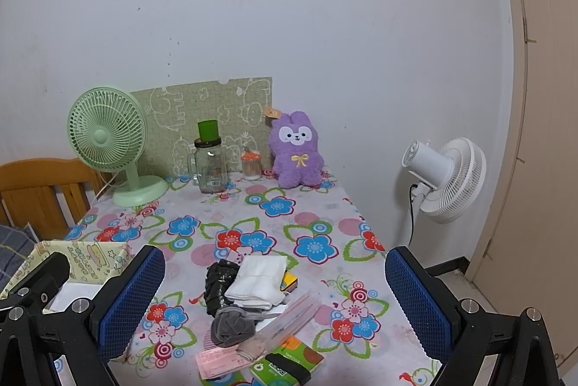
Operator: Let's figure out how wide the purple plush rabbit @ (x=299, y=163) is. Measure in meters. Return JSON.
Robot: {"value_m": 0.120}
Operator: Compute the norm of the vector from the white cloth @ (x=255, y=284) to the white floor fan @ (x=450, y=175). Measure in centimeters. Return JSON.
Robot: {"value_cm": 68.1}
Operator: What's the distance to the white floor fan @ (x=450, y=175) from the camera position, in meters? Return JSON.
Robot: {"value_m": 0.686}
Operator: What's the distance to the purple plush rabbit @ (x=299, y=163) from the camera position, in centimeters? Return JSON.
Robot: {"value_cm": 69.2}
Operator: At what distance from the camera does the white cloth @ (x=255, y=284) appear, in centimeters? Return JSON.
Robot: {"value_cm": 32.8}
